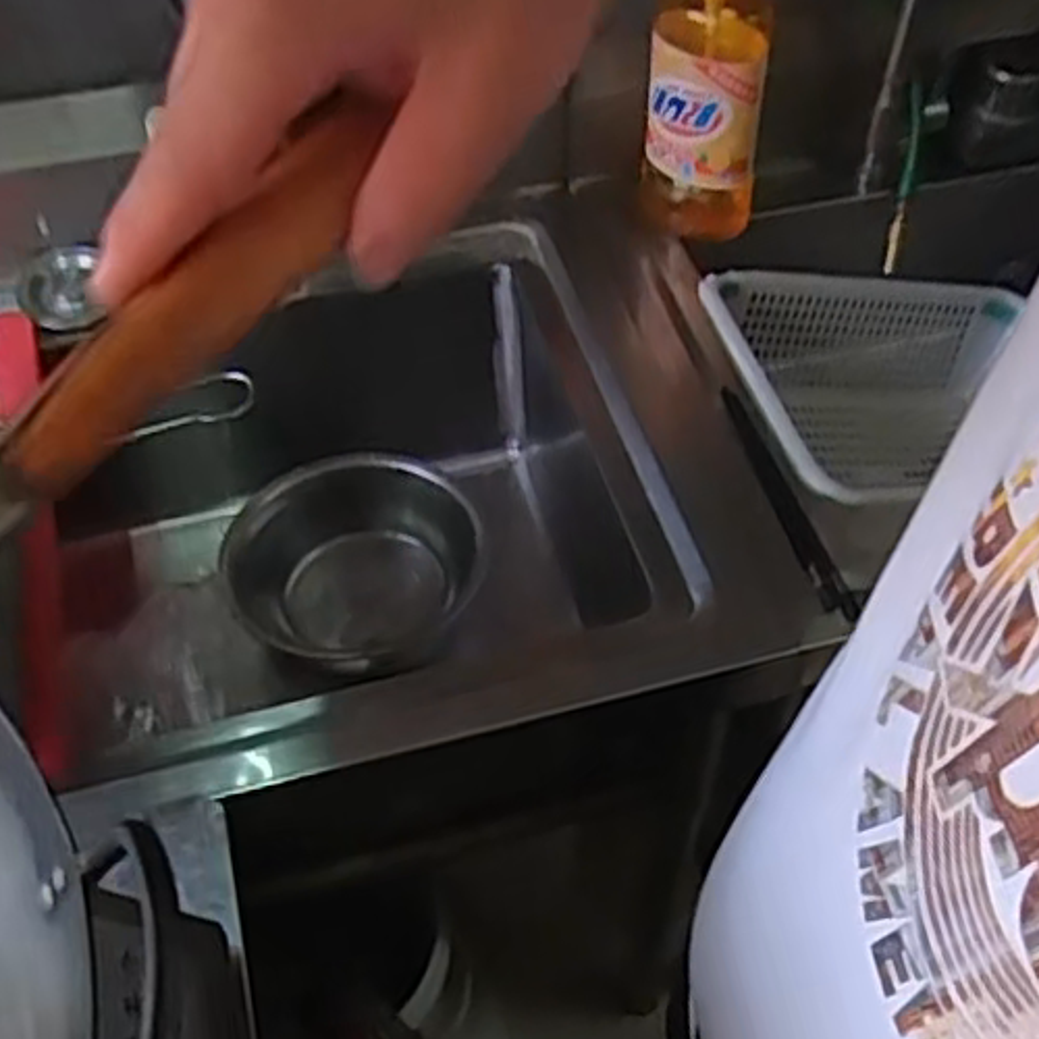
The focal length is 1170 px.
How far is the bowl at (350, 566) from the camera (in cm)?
104.8
